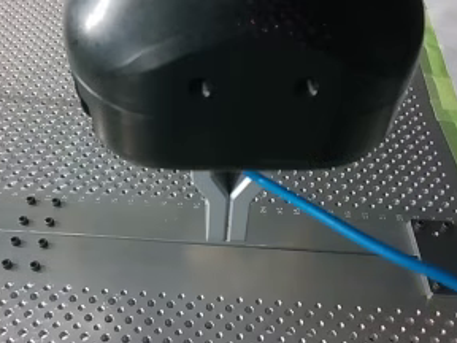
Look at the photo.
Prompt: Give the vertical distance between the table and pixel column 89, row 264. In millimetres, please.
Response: 0 mm.

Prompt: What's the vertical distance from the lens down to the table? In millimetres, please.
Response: 439 mm.

